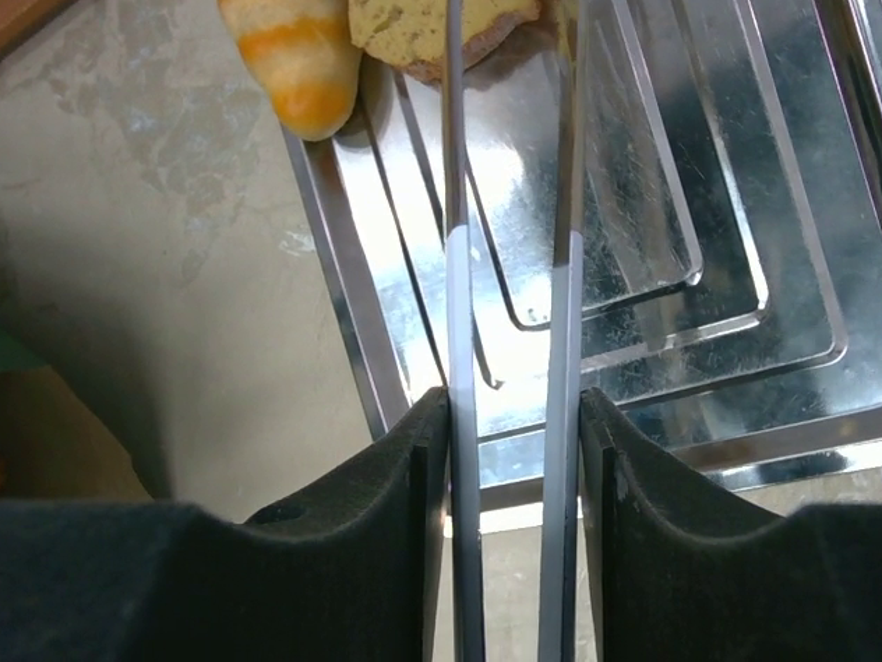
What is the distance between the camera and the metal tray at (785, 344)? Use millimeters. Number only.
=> 240
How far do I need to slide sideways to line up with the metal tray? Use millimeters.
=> right by 106
